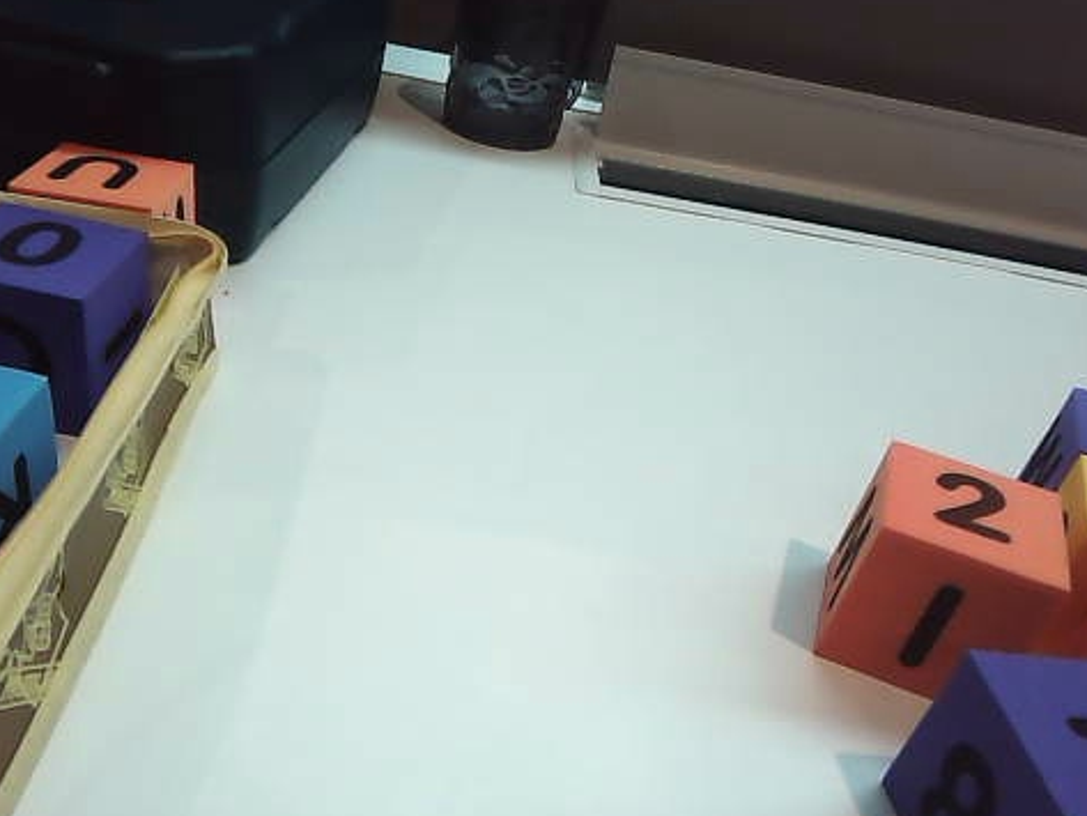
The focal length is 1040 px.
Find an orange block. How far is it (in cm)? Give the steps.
Location: (947, 566)
Opposite edges: (911, 690), (984, 470)
Size in pixels = √((984 - 911)² + (690 - 470)²) = 232 px
Actual size ≈ 6.9 cm
Distance = focal length · actual size / size in pixels = 1040 · 6.9 / 232 = 30.9 cm
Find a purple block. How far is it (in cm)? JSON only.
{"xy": [1019, 784], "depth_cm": 22.5}
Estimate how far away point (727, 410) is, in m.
0.422
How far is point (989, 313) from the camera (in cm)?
54.7
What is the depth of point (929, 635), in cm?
29.4
